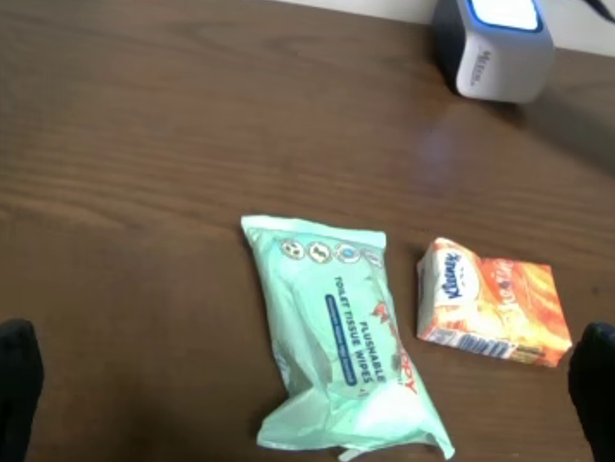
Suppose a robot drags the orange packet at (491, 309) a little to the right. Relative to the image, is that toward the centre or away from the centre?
Away from the centre.
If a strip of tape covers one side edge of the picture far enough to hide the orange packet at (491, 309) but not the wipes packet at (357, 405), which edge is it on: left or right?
Right.
